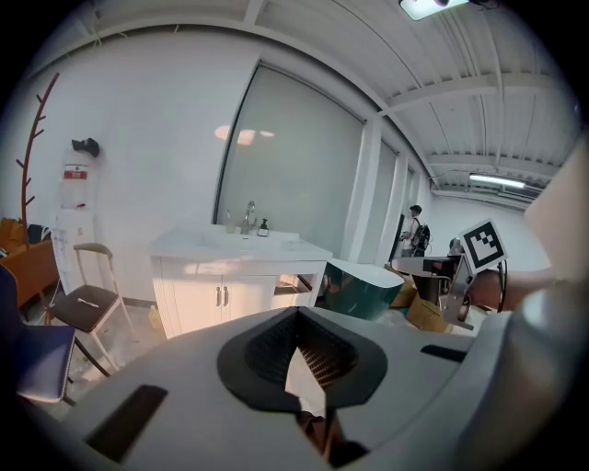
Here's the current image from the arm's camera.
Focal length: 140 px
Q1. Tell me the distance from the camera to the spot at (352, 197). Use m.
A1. 1.75

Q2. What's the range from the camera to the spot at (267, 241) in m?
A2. 1.08

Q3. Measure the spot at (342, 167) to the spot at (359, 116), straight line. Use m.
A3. 0.96

